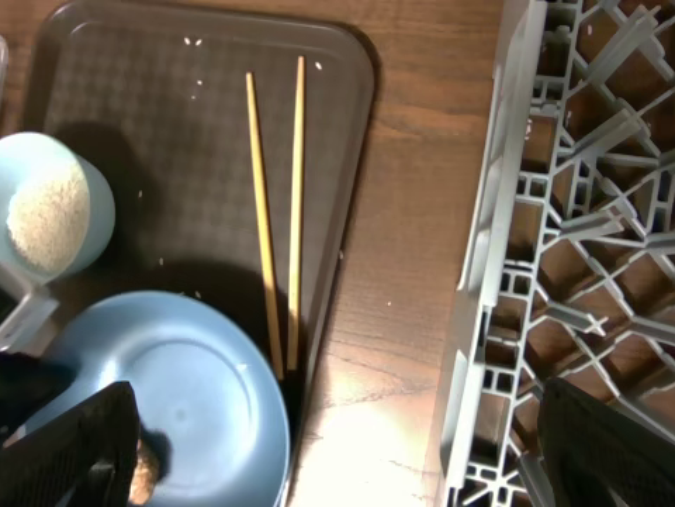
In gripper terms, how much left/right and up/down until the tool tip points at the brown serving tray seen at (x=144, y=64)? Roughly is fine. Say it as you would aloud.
Left seventeen centimetres, up six centimetres
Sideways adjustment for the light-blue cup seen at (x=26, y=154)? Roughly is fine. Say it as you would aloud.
Left twenty-six centimetres
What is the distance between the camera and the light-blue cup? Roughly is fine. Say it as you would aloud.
Thirty-seven centimetres
